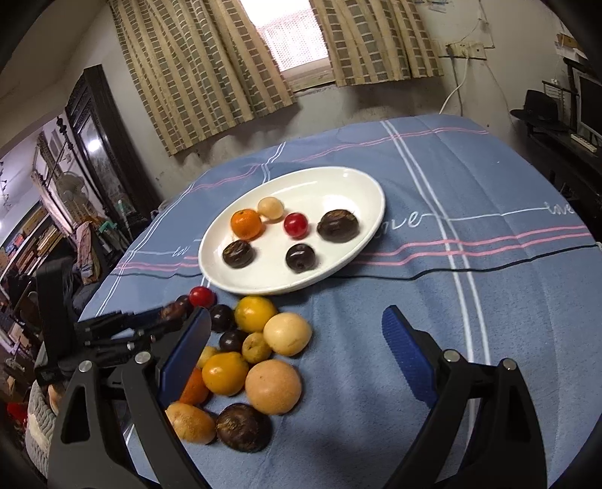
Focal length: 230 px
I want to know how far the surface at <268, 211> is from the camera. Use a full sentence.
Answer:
Seen from the camera, the surface at <268, 211> lies at a depth of 0.327 m.
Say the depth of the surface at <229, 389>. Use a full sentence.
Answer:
From where the picture was taken, the surface at <229, 389> is about 0.157 m away.
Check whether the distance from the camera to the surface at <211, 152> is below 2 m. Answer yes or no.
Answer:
Yes.
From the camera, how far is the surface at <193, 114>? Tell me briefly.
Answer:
The depth of the surface at <193, 114> is 1.039 m.
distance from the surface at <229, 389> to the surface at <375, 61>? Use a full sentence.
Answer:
The surface at <375, 61> lies at a distance from the surface at <229, 389> of about 1.019 m.
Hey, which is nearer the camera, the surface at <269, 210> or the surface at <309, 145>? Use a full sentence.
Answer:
Between the surface at <269, 210> and the surface at <309, 145>, the one that comes first in depth is the surface at <269, 210>.
